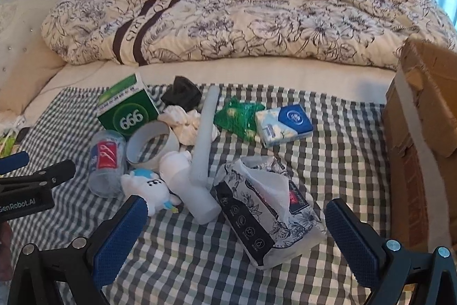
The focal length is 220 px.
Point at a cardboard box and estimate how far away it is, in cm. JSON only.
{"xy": [124, 107], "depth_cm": 29.8}
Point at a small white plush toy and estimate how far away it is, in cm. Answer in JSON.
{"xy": [146, 184], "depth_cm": 23.4}
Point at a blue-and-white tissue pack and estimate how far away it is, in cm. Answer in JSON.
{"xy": [281, 124], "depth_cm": 29.1}
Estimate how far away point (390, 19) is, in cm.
37.6
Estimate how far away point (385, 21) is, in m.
0.380
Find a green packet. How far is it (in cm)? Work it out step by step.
Location: (236, 117)
Edge pixels: (233, 132), (243, 102)
Apparent size = √((243 − 233)² + (132 − 102)²) = 32 px
Actual size ≈ 4.8 cm
Distance = focal length × actual size ÷ apparent size = 220 × 4.8 ÷ 32 = 33.0 cm
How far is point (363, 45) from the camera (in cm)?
37.1
